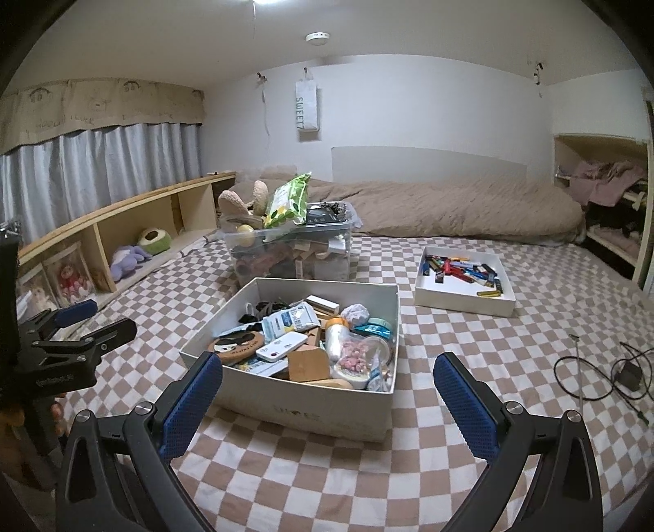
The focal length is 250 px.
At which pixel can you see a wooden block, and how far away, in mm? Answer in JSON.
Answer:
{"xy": [309, 364], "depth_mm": 319}

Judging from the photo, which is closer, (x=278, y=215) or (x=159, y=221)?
(x=278, y=215)

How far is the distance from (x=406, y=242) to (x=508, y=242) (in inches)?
19.26

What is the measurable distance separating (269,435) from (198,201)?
4.032 feet

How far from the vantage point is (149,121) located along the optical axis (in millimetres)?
866

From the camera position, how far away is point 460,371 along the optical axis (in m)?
0.089

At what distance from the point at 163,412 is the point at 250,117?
1.602 m

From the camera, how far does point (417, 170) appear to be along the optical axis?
3.976 feet

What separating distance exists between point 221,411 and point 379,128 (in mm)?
1378

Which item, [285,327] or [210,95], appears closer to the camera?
[285,327]

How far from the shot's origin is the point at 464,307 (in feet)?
1.793

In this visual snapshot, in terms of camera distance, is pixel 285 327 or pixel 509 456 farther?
pixel 285 327

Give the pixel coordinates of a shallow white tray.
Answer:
(464, 292)

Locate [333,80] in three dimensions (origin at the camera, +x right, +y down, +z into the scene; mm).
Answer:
(24, -1092, 1055)

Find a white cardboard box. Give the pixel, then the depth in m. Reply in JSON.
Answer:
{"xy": [311, 413], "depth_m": 0.287}

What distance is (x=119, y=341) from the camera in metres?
0.137

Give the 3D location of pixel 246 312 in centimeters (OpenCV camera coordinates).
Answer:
(-17.1, 6.3, 49.8)

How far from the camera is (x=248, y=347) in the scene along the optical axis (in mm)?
355

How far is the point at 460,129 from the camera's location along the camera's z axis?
1054 mm

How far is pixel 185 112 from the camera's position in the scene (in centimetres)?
109.2
